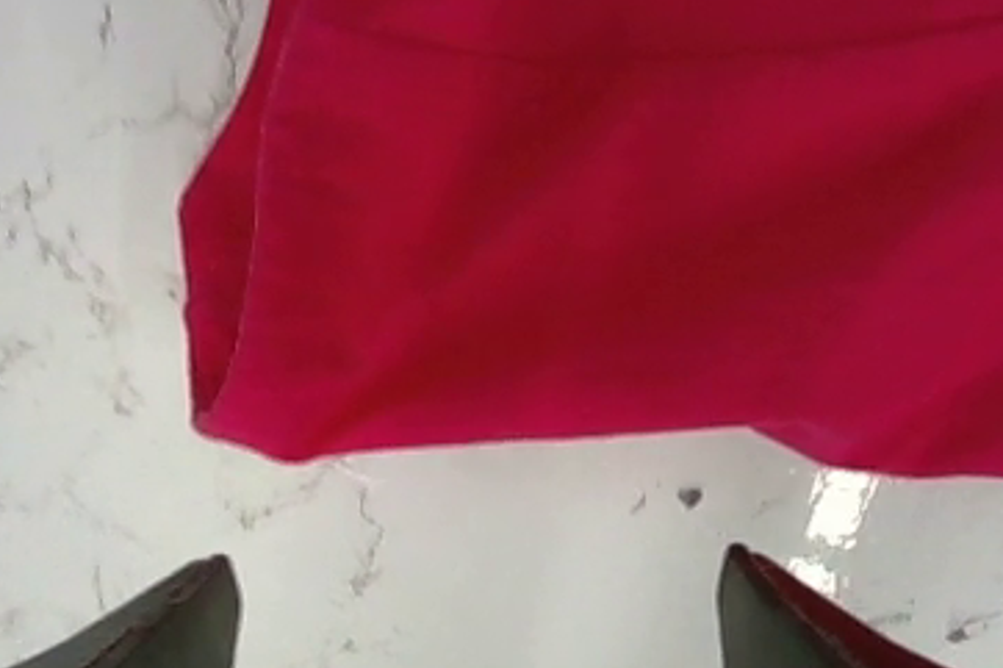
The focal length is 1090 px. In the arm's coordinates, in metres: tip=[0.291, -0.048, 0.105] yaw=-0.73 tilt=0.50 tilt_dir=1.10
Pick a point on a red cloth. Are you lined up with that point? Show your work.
Red cloth: pixel (896, 126)
Going straight down, the gripper lands at: (528, 392)
Offset right in the image ≈ 0.066 m
Offset up in the image ≈ 0.052 m
Image right, in the arm's axes = (cos(yaw), sin(yaw)) = (cos(-0.73), sin(-0.73)) = (0.745, -0.667)
Image up, in the arm's axes = (-sin(yaw), cos(yaw)) = (0.667, 0.745)
Move = offset right · image right + offset up · image up = 0.066 · (0.745, -0.667) + 0.052 · (0.667, 0.745) = (0.084, -0.005) m
New position = tip + move = (0.291, -0.048) + (0.084, -0.005) = (0.375, -0.053) m
Length of the move = √(0.084² + (-0.005)²) = 0.084 m
Lined up (within 0.02 m)? 0.084 ≥ 0.02, so no
